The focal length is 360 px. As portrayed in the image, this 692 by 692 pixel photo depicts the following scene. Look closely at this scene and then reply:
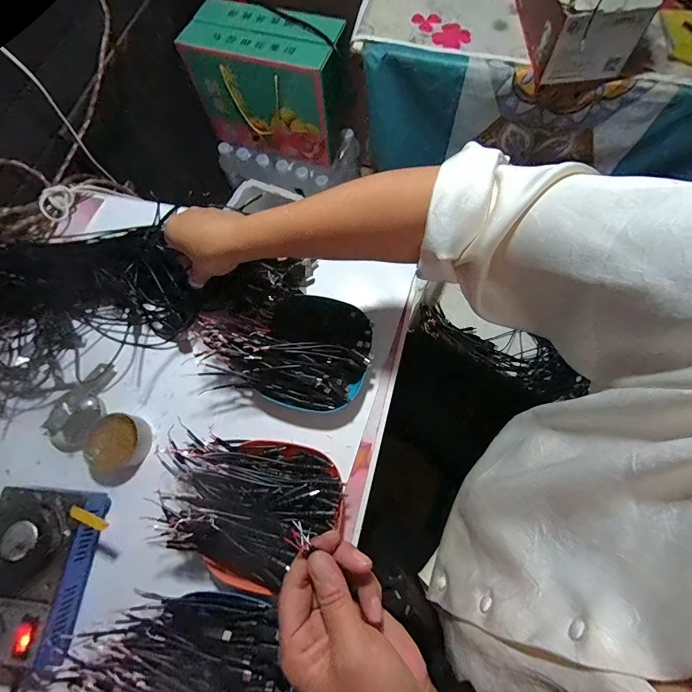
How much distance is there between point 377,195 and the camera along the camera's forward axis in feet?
0.97

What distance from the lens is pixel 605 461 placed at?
203 millimetres

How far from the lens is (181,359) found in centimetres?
46.6

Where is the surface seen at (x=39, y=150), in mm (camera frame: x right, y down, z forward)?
(-451, -289, 529)

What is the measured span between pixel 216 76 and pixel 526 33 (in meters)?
0.61

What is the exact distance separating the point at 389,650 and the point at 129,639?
259mm

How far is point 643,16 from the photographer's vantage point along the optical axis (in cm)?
46.5

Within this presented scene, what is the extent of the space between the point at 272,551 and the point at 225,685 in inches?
4.27

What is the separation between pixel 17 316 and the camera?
48.0cm

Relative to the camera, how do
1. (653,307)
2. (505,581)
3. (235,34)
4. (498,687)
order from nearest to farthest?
1. (653,307)
2. (498,687)
3. (505,581)
4. (235,34)

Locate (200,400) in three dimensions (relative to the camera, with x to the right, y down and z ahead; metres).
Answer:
(-0.180, 0.067, 0.451)

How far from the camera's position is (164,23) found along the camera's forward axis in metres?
0.74

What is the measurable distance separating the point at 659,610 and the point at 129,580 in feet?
1.47

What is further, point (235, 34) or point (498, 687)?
point (235, 34)

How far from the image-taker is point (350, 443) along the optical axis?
1.366ft

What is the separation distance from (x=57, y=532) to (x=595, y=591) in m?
0.46

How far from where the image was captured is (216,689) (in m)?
0.31

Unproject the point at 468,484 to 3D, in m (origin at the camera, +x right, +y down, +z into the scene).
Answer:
(0.119, 0.135, 0.351)

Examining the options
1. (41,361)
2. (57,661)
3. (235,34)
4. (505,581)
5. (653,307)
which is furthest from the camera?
(235,34)

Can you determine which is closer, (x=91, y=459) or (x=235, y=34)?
(x=91, y=459)

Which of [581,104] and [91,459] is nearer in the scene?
[91,459]

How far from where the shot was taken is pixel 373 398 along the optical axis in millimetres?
431

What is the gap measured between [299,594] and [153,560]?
25.1cm
